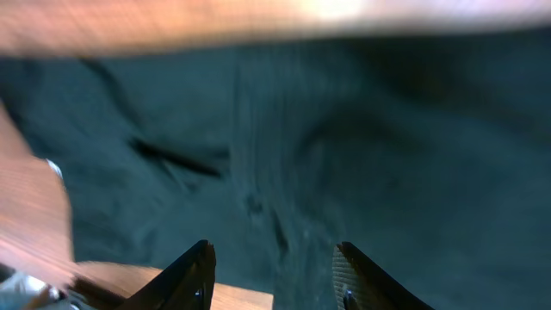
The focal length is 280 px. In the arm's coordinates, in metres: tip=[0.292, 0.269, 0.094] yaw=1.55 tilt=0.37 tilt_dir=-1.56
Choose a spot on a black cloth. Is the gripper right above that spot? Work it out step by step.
Black cloth: pixel (281, 149)
Spot straight below the gripper: (330, 146)
Gap right in the image ≈ -0.033 m
Gap up in the image ≈ -0.008 m
Image right, in the arm's axes = (cos(yaw), sin(yaw)) = (cos(1.55), sin(1.55)) = (0.021, 1.000)
Image up, in the arm's axes = (-sin(yaw), cos(yaw)) = (-1.000, 0.021)
Move = gap right · image right + gap up · image up = -0.033 · (0.021, 1.000) + (-0.008) · (-1.000, 0.021) = (0.007, -0.033) m
New position = tip + move = (0.292, 0.269) + (0.007, -0.033) = (0.299, 0.236) m
Length of the move = √(0.007² + (-0.033)²) = 0.034 m
Lined up (within 0.02 m)? 0.034 ≥ 0.02, so no
